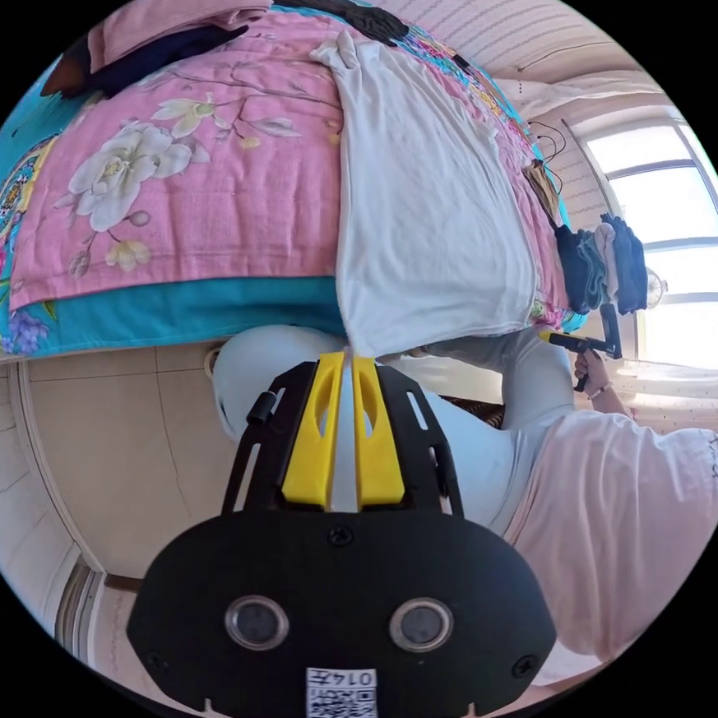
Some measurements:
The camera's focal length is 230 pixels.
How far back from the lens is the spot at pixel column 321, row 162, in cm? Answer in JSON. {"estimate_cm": 21.8}
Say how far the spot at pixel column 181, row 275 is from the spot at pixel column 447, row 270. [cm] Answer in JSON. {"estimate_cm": 35.1}
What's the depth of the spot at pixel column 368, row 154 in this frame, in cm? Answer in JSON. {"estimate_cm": 24.9}
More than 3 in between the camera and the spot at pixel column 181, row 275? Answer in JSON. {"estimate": true}
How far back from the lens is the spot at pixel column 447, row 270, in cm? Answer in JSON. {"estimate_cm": 33.0}
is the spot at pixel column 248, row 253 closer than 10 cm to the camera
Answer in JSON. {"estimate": false}
